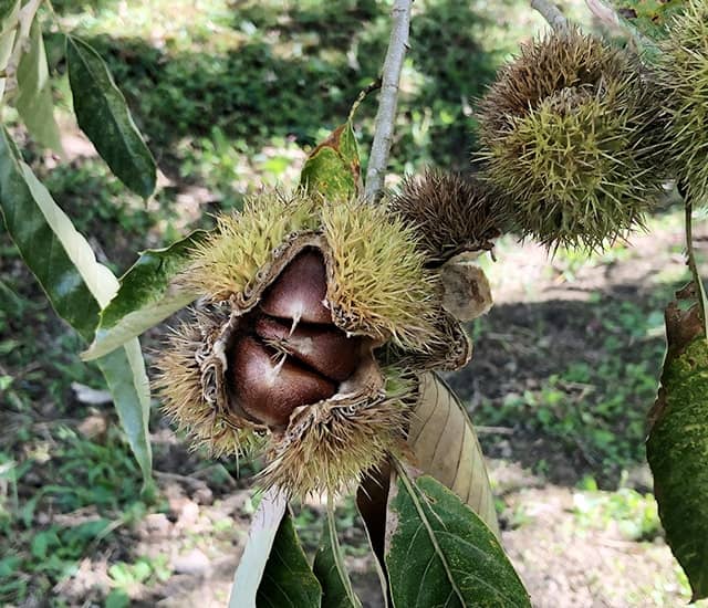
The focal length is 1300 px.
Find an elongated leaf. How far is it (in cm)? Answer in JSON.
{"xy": [450, 448], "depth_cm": 48.2}
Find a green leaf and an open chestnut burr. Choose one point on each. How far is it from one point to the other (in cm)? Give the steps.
Green leaf: pixel (108, 118), depth ≈ 64.1 cm
Open chestnut burr: pixel (306, 339), depth ≈ 39.3 cm
Difference across the image ≈ 14.8 cm
Depth difference = 64.1 − 39.3 = 24.8 cm
Distance = √(difference across the image² + depth difference²) = √(14.8² + 24.8²) = 28.9 cm
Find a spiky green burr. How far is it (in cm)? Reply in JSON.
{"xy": [574, 140], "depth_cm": 42.5}
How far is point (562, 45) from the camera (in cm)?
43.8
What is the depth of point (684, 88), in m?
0.413
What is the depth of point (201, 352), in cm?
40.3
